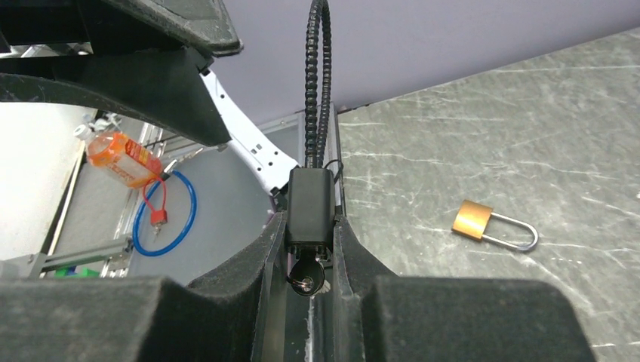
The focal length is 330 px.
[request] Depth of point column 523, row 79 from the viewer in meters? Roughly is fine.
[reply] 0.63 m
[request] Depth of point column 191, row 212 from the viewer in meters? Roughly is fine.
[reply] 0.73 m
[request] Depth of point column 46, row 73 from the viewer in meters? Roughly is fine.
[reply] 0.16 m
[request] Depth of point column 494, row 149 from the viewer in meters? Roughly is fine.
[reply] 0.57 m
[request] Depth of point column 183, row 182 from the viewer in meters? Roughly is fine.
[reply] 0.80 m
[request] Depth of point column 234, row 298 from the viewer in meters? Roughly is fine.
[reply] 0.04 m
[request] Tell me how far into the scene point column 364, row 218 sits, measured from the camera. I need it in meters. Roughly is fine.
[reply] 0.59 m
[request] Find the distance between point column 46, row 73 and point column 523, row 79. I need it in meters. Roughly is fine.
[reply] 0.72 m
